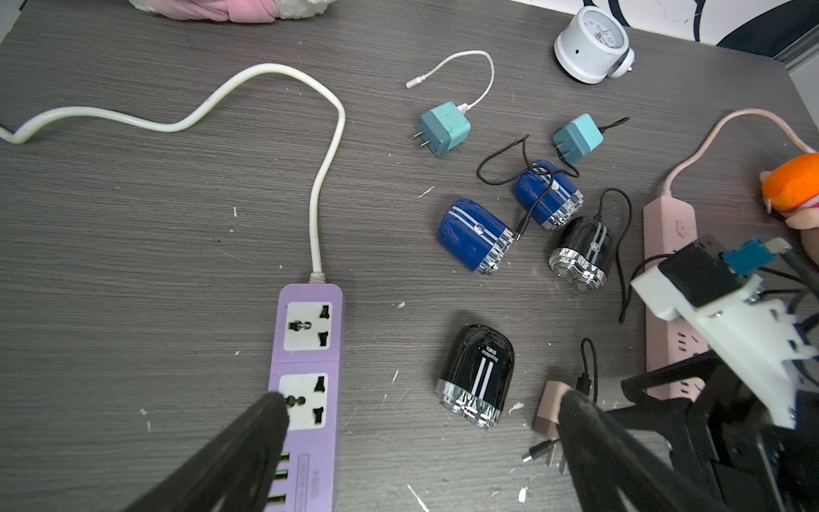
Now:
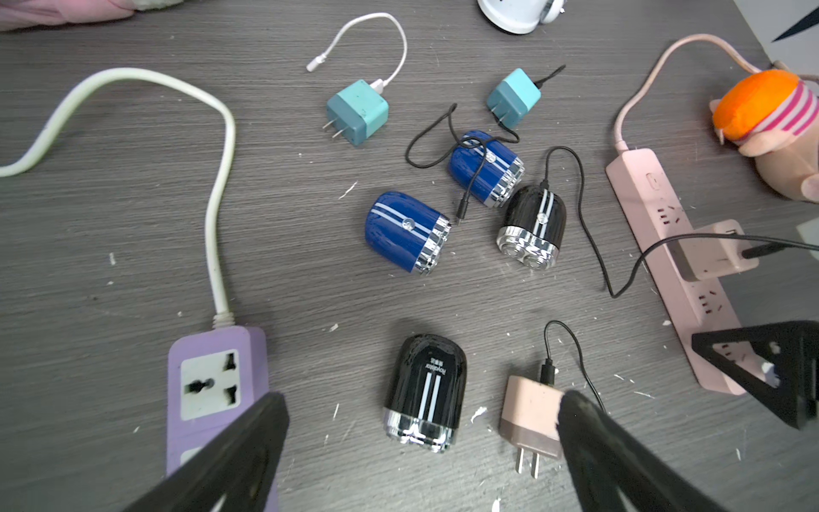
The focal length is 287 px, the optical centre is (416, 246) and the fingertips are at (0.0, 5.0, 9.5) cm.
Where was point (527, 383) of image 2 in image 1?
[566, 389]
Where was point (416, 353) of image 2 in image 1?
[473, 340]
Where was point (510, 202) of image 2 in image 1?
[565, 228]
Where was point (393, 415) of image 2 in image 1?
[450, 386]
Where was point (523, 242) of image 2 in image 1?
[576, 264]
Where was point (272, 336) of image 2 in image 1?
[351, 301]
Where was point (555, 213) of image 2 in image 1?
[606, 244]
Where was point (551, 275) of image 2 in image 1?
[594, 300]
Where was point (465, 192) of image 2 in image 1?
[527, 212]
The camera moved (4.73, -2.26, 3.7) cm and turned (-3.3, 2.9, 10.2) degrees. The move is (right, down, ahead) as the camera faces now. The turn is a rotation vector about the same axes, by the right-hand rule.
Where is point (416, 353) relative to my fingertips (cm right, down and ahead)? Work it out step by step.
In image 1: (473, 340)
Lens distortion: small
With the camera's turn undone = (473, 340) rotated by (3.3, -2.9, -10.2) degrees = (471, 311)
Disparity in x = 471 - 416 = 55 px
Pixels from centre = 471 - 416 = 55 px
Depth = (focal length * move right - pixels from centre * move ahead) / disparity = (287 * 4.73 - 55 * 3.7) / 55 = (1357.51 - 203.5) / 55 = 1154.01 / 55 = 21.0 cm
Right of the camera: about 0.0 cm
Down from the camera: about 7.4 cm
From the fingertips = (right, down, depth) - fingertips = (0.0, 7.4, 21.0) - (0.0, 5.0, 9.5) = (0.0, 2.4, 11.5) cm
Would closing now pinch that exact spot? no
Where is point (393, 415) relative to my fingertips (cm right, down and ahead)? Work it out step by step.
In image 1: (450, 386)
Lens distortion: small
With the camera's turn undone = (450, 386) rotated by (3.3, -2.9, -10.2) degrees = (457, 359)
Disparity in x = 457 - 393 = 64 px
Pixels from centre = 457 - 416 = 41 px
Depth = (focal length * move right - pixels from centre * move ahead) / disparity = (287 * 4.73 - 41 * 3.7) / 64 = (1357.51 - 151.7) / 64 = 1205.81 / 64 = 18.8 cm
Right of the camera: about -1.5 cm
Down from the camera: about 10.4 cm
From the fingertips = (right, down, depth) - fingertips = (-1.5, 10.4, 18.8) - (0.0, 5.0, 9.5) = (-1.5, 5.4, 9.3) cm
Would closing now pinch that exact spot? no
